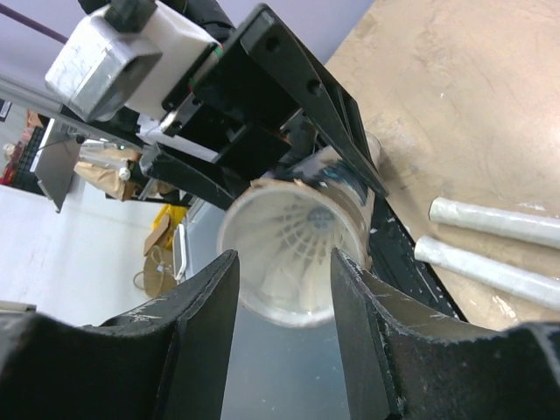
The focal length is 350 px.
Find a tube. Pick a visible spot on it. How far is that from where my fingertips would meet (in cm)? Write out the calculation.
Where the fingertips would meet: at (283, 256), depth ≈ 14.9 cm
Tube: at (535, 288), depth ≈ 29.6 cm
Forward = object depth - fingertip depth = 29.6 - 14.9 = 14.7 cm
Right of the fingertips ≈ 21.8 cm
Down from the fingertips ≈ 4.6 cm
Straight-line distance = sqrt(forward^2 + right^2 + down^2) = sqrt(14.7^2 + 21.8^2 + 4.6^2) = 26.7 cm
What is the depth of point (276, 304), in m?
0.169
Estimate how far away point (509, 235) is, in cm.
33.0
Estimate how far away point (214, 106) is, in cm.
20.2
